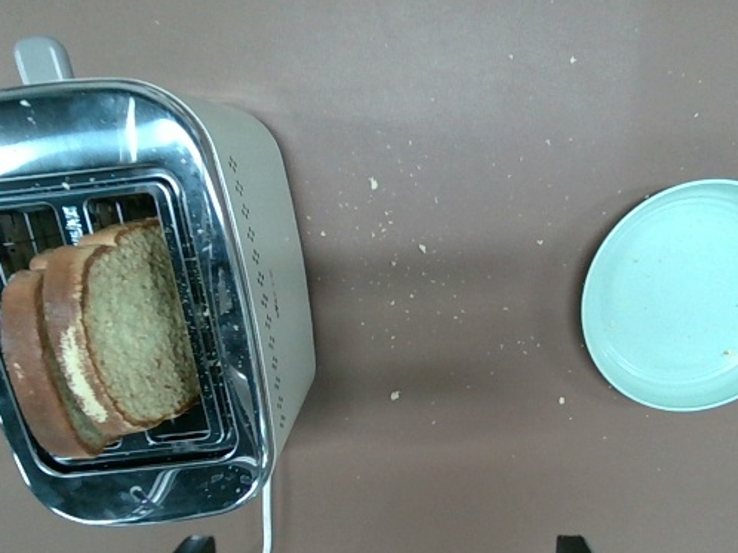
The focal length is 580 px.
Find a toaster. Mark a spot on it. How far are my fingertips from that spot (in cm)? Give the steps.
Where the fingertips would meet: pixel (388, 548), depth ≈ 16.4 cm
Toaster: pixel (58, 157), depth ≈ 28.0 cm
Forward = object depth − fingertip depth = 28.0 − 16.4 = 11.6 cm
Right of the fingertips ≈ -16.9 cm
Down from the fingertips ≈ -14.7 cm
Distance = √(forward² + right² + down²) = √(11.6² + (-16.9)² + (-14.7)²) = 25.2 cm
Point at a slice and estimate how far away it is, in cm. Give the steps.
Position in the image: (58, 424)
Edges: (7, 285), (78, 457)
Size in the image = √((78 − 7)² + (457 − 285)²) = 186 px
Actual size ≈ 9.1 cm
Depth = focal length × actual size / size in the image = 580 × 9.1 / 186 = 28.4 cm
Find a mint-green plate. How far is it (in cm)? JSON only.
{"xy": [701, 288], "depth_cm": 49.3}
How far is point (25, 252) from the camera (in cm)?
30.6
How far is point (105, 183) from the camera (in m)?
0.286
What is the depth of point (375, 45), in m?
0.436
